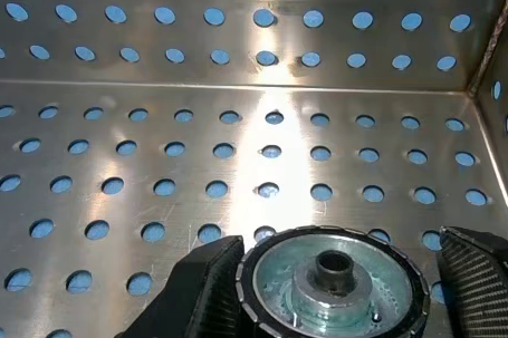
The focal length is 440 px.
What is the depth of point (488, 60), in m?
0.16
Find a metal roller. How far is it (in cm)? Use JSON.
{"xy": [335, 300], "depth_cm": 8.1}
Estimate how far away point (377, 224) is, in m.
0.13
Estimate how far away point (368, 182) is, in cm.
14.1
